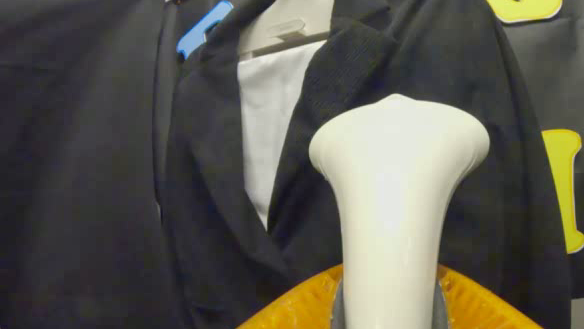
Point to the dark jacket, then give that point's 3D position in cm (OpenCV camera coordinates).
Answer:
(439,51), at (12.0, -11.1, 23.6)

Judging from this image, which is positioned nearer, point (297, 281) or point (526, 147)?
point (526, 147)

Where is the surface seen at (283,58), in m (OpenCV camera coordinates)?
(-0.014, -0.123, 0.318)

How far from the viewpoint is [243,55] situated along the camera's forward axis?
0.368 meters

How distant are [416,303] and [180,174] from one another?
31.7 centimetres

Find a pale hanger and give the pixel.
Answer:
(297, 12)

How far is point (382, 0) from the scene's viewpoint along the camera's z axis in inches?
10.50

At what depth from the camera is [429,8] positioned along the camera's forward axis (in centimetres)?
24.9

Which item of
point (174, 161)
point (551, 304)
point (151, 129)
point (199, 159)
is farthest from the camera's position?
point (151, 129)

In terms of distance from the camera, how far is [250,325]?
0.097 meters

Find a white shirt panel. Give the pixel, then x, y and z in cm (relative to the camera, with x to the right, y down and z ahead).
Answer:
[266, 123], at (-2.7, -4.6, 32.2)

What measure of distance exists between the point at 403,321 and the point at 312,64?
0.237 metres

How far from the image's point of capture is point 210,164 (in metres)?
0.313

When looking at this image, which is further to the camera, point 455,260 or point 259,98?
point 259,98

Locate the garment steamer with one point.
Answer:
(394, 244)

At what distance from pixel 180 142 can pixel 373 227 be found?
0.947ft

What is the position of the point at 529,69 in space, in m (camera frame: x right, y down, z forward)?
(0.488, -0.230, 0.515)

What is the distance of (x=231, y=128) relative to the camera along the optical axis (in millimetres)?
330

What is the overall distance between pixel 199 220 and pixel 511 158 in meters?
0.312

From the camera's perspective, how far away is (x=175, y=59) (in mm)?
1048

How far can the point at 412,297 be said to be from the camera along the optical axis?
0.101 metres
